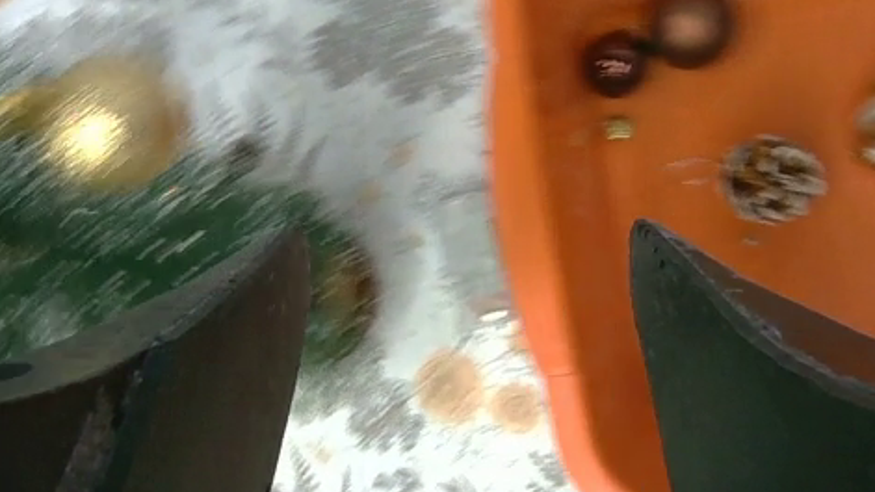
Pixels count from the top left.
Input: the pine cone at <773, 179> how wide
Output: Best guess: 1.8in.
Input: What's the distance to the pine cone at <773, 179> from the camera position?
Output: Close to 13.7in.
